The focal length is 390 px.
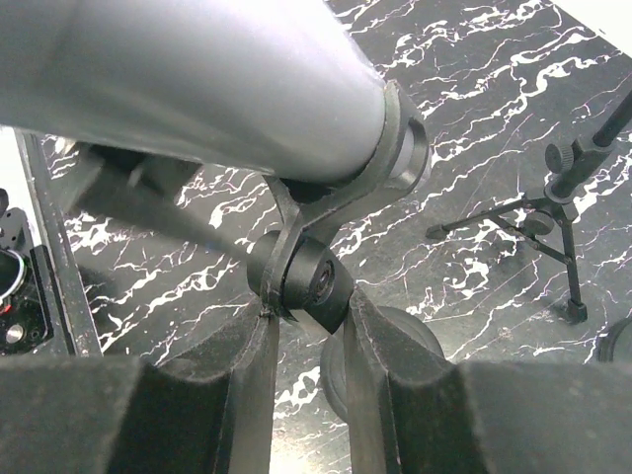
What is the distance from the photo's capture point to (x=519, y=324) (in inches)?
14.32

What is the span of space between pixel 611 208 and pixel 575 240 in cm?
5.4

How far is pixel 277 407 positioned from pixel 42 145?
19.76 inches

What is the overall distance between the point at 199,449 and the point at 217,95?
0.05m

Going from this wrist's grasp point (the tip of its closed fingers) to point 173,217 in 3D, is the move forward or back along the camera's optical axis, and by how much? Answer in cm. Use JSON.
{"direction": "forward", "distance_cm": 3.2}

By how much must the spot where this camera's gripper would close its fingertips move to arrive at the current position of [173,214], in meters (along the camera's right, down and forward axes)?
(-0.065, -0.032, 0.031)

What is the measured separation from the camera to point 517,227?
0.37 metres

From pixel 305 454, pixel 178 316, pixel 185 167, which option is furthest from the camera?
pixel 178 316

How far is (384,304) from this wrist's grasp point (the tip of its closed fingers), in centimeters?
25.4

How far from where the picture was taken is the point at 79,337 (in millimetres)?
430

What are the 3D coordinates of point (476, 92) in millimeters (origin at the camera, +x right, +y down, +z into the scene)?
(198, -184, 475)

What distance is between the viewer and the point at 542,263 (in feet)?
1.26

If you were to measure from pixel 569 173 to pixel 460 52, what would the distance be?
0.30 meters

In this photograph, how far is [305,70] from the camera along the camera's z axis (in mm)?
70

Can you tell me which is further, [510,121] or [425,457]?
[510,121]

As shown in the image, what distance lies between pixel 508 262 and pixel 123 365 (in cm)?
41.2

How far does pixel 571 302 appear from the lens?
1.145 feet

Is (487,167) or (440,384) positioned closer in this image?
(440,384)

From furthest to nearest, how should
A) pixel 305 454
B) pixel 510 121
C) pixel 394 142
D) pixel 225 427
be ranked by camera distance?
pixel 510 121 → pixel 305 454 → pixel 394 142 → pixel 225 427

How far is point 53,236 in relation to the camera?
19.12 inches

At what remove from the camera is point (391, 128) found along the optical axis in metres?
0.10

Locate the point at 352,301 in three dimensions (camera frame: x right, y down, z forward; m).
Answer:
(0.011, 0.019, 0.123)

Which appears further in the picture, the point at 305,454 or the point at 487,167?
the point at 487,167

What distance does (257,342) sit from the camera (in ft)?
0.29

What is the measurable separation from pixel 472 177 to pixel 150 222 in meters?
0.36

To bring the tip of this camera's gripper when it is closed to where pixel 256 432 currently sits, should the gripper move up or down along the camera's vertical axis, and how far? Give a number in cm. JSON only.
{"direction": "down", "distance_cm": 1.9}

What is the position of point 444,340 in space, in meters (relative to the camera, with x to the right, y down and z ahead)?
(0.122, 0.095, 0.368)
